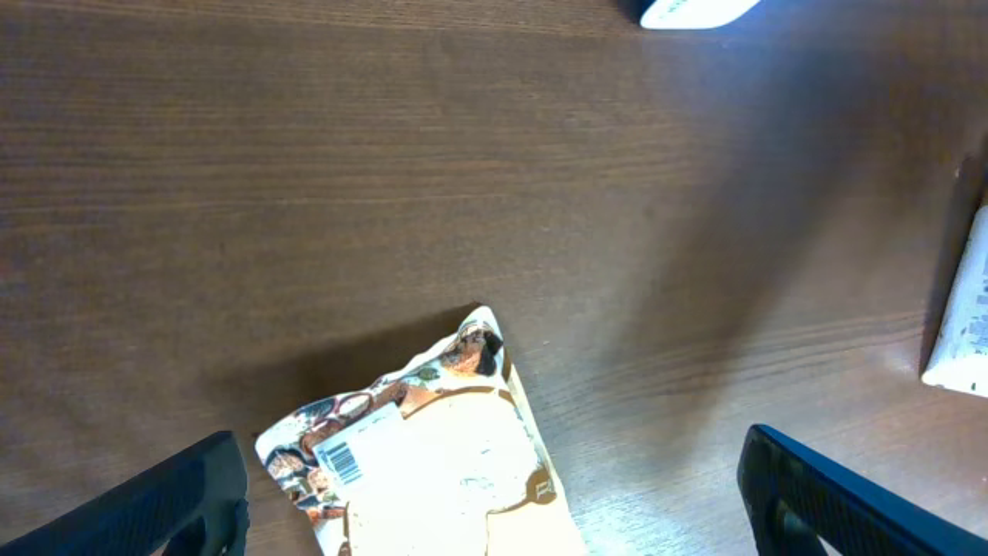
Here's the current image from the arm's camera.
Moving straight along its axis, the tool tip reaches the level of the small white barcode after 13.0 cm.
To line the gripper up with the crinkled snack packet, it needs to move 5.0 cm left.
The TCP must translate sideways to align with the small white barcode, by 8.4 cm left.
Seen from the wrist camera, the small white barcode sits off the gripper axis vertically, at 13.4 cm down.
